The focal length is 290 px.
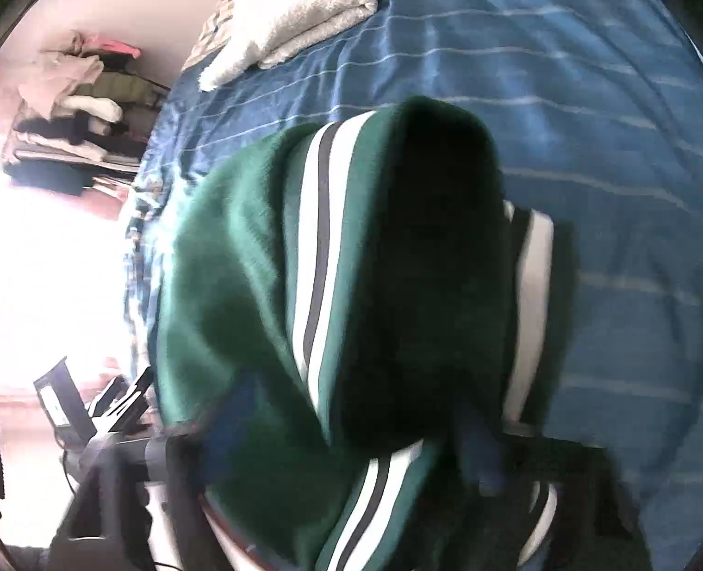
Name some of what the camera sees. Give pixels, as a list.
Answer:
- blue striped quilted bed cover (605, 119)

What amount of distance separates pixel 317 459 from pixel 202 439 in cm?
5.0

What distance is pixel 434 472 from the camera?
0.07 metres

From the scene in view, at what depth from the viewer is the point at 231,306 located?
0.343ft

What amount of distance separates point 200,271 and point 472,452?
119mm

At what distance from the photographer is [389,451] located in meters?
0.08

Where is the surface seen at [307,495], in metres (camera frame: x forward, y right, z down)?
(0.092, -0.017, 0.085)

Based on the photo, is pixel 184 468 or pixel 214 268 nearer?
pixel 184 468

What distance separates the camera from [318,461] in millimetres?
93

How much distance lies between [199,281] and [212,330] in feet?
0.07

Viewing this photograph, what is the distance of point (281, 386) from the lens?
92 millimetres

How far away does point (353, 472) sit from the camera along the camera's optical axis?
0.10 metres

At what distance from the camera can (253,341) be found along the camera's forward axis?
0.322 feet

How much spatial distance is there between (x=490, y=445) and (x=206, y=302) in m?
0.11

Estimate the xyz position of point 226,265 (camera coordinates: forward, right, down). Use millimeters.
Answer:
(107, -50, -8)

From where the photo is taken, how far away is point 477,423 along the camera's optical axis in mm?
64
